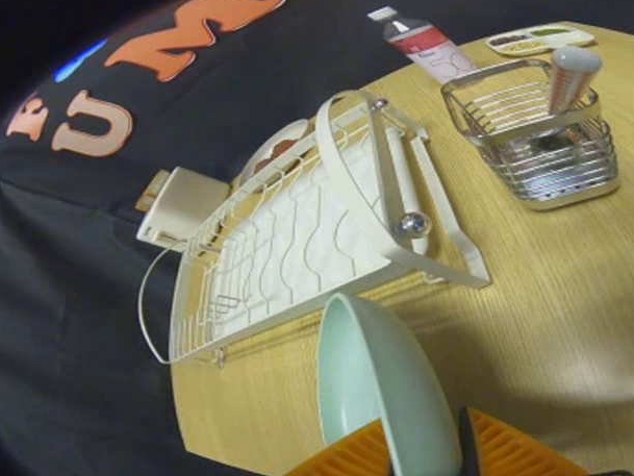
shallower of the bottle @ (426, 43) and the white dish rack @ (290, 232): bottle
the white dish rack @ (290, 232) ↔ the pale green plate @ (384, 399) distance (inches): 14.6
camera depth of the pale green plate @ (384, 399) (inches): 3.7
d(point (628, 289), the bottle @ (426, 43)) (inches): 14.4
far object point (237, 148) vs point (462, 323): point (237, 148)
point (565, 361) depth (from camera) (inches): 6.1
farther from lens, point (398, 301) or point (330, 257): point (330, 257)
